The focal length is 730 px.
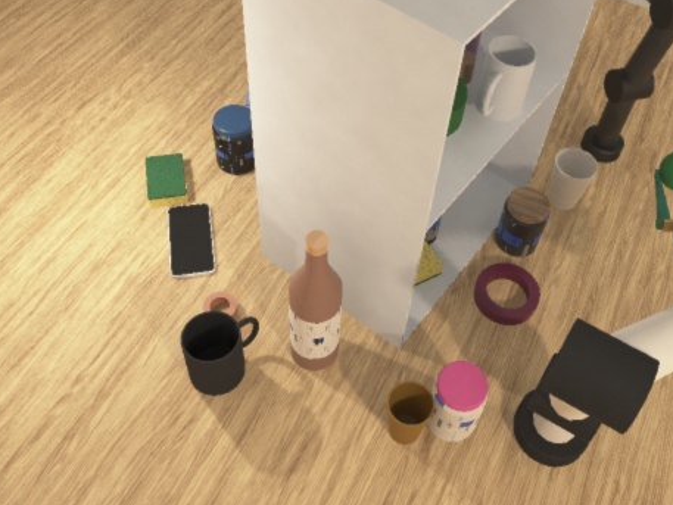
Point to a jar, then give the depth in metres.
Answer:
[522,221], 1.246 metres

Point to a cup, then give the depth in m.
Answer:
(566,186), 1.333 m

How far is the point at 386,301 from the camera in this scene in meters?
1.137

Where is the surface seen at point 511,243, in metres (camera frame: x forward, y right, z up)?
(1.297, 0.315, 0.015)

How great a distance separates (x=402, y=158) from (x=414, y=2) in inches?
8.00

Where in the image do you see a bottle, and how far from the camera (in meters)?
(315, 306), 1.036 meters

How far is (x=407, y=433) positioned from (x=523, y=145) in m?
0.584

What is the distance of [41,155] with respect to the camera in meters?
1.433

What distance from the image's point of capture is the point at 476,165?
1.028 meters

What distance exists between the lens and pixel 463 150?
41.09 inches

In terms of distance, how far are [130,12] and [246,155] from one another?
0.567 meters

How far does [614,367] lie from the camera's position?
29.50 inches

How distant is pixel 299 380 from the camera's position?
118.1 centimetres

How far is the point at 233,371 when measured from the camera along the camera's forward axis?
112.8 cm

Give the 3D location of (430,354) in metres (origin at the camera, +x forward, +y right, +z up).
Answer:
(1.211, 0.156, -0.166)

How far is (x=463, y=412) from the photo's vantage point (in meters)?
1.042

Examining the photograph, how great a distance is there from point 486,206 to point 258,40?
0.637 meters

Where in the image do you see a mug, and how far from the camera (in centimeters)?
(212,345), 120.2 centimeters
